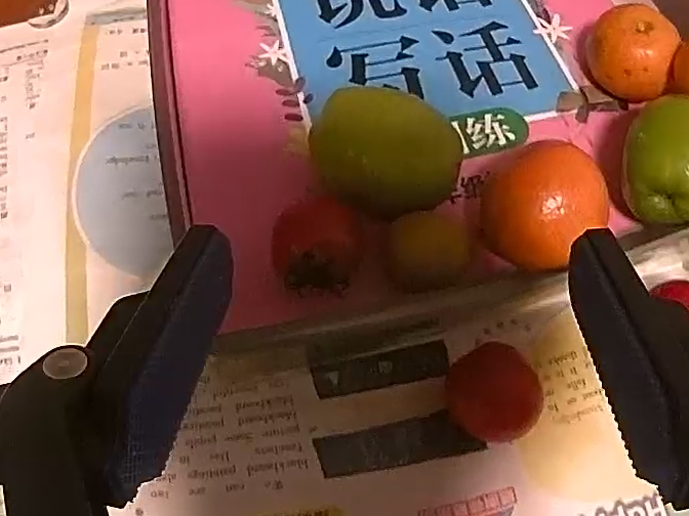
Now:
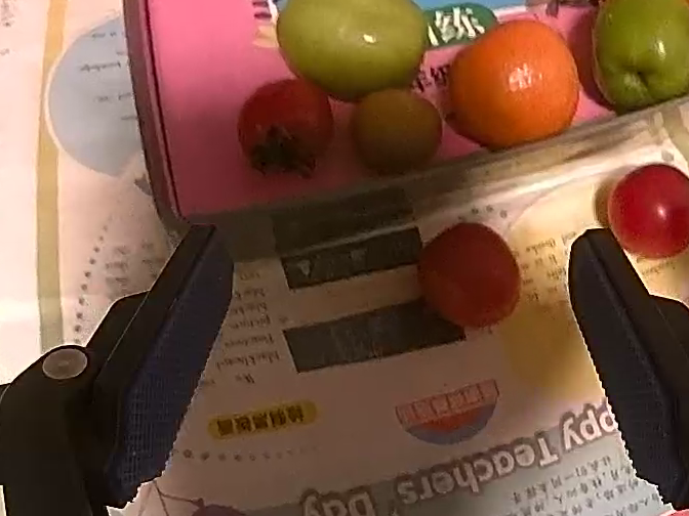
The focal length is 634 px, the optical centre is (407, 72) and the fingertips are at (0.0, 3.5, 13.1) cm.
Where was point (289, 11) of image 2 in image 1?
[323, 124]
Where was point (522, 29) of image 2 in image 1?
[555, 153]
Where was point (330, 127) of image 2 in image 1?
[362, 247]
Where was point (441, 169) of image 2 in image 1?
[470, 290]
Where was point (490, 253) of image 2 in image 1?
[514, 371]
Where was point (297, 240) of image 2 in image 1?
[327, 351]
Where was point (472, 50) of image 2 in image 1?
[504, 170]
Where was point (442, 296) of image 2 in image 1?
[466, 411]
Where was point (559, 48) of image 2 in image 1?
[591, 172]
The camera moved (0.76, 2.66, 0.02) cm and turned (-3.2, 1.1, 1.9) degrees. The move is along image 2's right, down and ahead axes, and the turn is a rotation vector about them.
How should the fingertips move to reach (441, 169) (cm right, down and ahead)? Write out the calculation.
In image 1: (470, 290)
Lens distortion: too large to triangulate
Depth by eye ~ 17.0 cm
Right of the camera = (x - centre x) * depth / focal length = (441 - 407) * 17.0 / 634 = 0.9 cm
Down from the camera = (y - centre y) * depth / focal length = (169 - 72) * 17.0 / 634 = 2.6 cm
From the fingertips = (right, down, depth) - fingertips = (0.9, 2.6, 17.0) - (0.0, 3.5, 13.1) = (0.9, -0.9, 3.9) cm
Between the fingers? no
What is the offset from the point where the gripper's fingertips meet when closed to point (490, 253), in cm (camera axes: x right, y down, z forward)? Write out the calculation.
In image 1: (514, 371)
Lens distortion: too large to triangulate
Depth by eye ~ 17.1 cm
Right of the camera ~ 2.3 cm
Down from the camera ~ 5.1 cm
From the fingertips = (right, down, depth) - fingertips = (2.3, 5.1, 17.1) - (0.0, 3.5, 13.1) = (2.3, 1.6, 4.0) cm
Between the fingers? no
